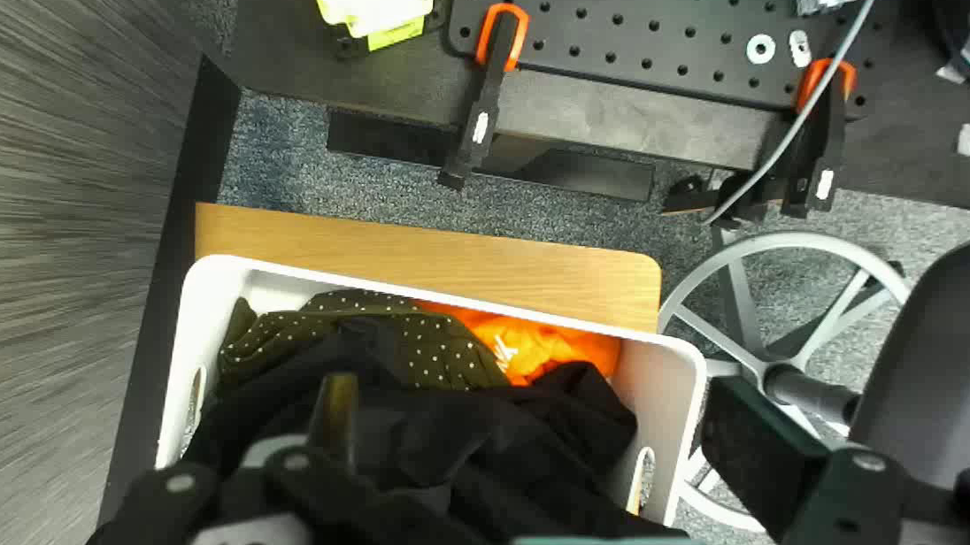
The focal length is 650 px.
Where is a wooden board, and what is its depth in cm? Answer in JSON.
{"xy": [590, 284], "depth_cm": 61.9}
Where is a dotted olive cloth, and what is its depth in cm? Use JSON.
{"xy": [445, 356], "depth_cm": 55.9}
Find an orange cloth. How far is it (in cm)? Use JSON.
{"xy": [532, 346], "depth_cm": 57.3}
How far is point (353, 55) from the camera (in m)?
0.456
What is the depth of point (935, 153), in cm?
47.4
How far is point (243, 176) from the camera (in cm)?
129.8
